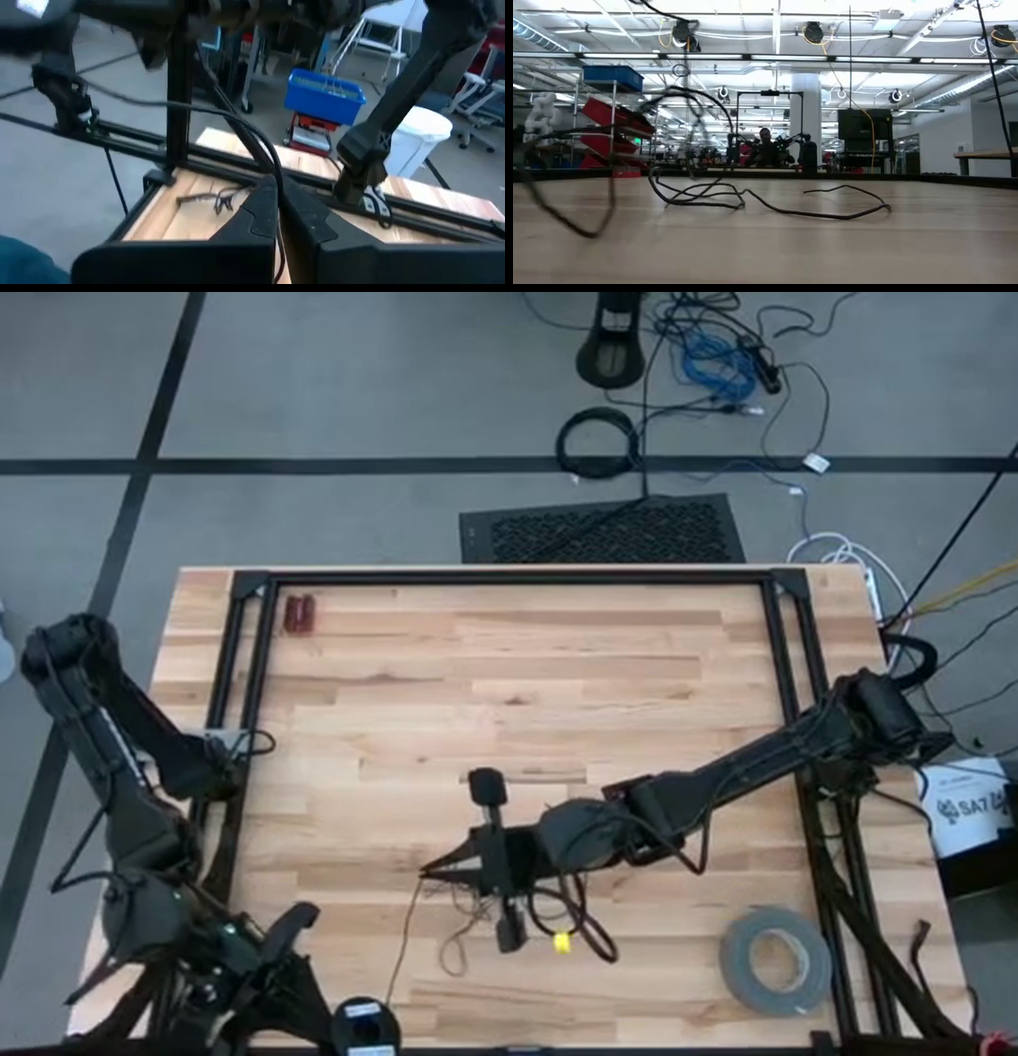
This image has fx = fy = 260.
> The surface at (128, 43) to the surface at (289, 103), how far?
2.77 m
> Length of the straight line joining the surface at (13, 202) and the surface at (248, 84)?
1.88 m
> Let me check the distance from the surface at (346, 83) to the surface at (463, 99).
1.73 m
